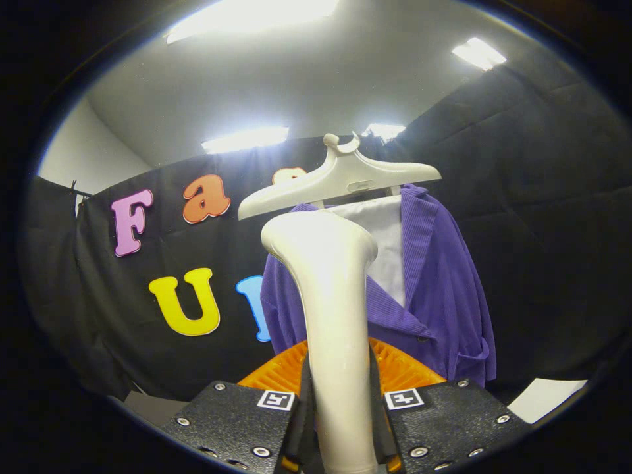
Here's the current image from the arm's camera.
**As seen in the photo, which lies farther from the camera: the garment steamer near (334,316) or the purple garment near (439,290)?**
That's the purple garment.

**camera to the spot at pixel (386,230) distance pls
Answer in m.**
Maybe 0.330 meters.

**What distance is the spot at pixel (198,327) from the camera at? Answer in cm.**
Somewhere near 71.3 centimeters.

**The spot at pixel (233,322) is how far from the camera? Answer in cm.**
Maybe 76.4 centimeters.

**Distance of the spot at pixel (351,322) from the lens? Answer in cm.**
The depth is 10.7 centimeters.

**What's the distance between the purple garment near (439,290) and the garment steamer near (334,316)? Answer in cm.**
I'd say 27.3 centimeters.

